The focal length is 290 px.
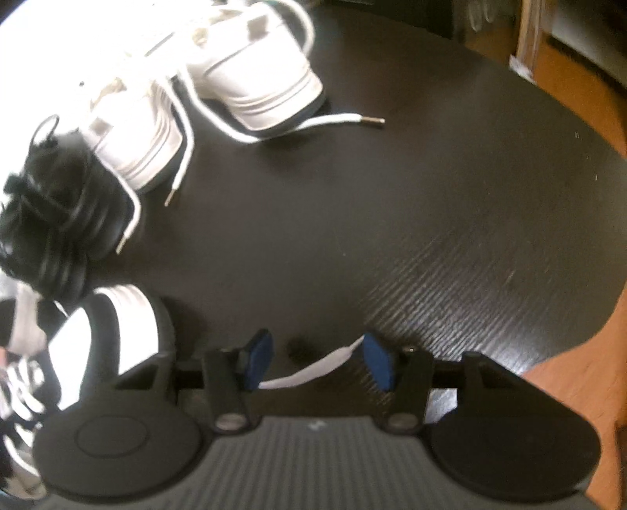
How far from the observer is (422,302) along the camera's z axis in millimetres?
186

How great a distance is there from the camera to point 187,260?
0.244 meters

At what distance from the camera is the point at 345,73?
25.8 cm

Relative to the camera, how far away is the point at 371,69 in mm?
252

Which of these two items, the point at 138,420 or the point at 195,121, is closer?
the point at 138,420

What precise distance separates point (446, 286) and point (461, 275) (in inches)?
0.51

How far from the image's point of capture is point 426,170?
20.9 centimetres

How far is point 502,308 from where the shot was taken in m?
0.169

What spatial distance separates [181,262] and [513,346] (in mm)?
278

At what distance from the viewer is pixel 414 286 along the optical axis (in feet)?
0.625

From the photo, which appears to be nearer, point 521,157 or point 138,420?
point 138,420

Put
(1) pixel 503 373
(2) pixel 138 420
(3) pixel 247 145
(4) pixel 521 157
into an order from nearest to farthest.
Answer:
(2) pixel 138 420, (1) pixel 503 373, (4) pixel 521 157, (3) pixel 247 145

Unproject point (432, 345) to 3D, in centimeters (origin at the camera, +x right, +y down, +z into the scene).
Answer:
(7.7, 5.0, 17.6)

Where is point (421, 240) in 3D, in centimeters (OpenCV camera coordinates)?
(7.6, -1.9, 19.7)

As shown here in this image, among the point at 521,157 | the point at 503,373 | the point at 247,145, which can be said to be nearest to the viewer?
the point at 503,373

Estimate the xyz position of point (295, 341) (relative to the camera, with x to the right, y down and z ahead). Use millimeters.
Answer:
(-14, 52, 201)

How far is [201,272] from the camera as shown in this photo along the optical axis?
23.7 cm

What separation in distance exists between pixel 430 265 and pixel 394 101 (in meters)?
0.161

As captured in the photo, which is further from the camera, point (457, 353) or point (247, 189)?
point (247, 189)

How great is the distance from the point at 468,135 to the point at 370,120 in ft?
0.290

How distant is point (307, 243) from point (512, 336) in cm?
16.5

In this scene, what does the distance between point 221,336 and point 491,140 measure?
280 mm

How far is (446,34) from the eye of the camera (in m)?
0.272
